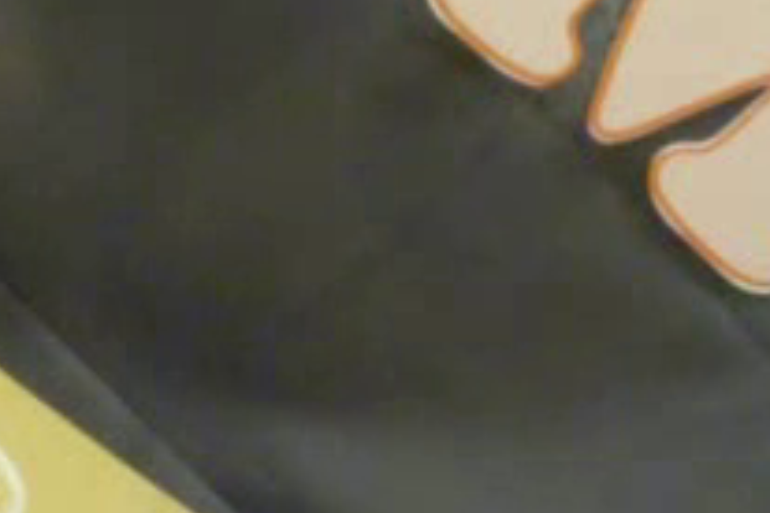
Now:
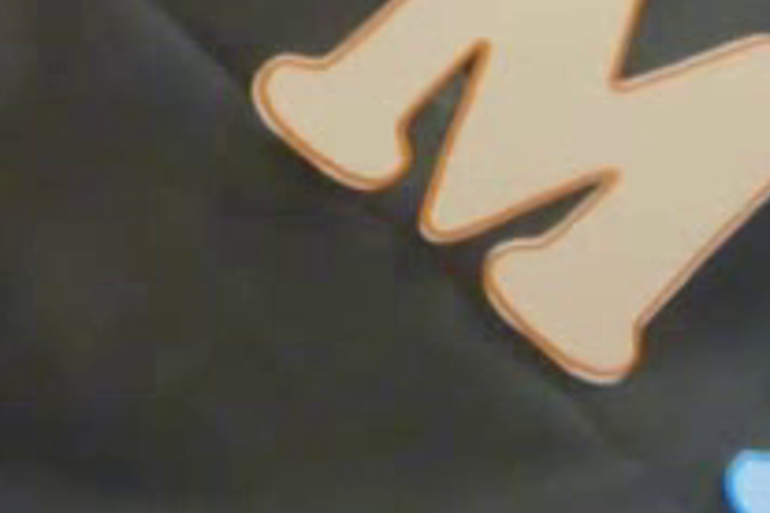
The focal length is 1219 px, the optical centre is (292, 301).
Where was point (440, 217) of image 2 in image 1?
[608, 116]
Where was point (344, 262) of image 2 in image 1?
[508, 160]
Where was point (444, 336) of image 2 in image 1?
[606, 240]
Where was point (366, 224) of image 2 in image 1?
[533, 122]
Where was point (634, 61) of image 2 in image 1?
out of view
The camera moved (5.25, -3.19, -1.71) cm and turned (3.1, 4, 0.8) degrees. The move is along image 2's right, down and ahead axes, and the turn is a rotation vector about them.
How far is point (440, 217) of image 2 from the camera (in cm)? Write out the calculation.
In image 1: (608, 116)
Lens distortion: too large to triangulate
Estimated depth ≈ 78.7 cm
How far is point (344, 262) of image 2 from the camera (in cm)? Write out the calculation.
In image 1: (508, 160)
Lens distortion: too large to triangulate
Estimated depth ≈ 78.9 cm
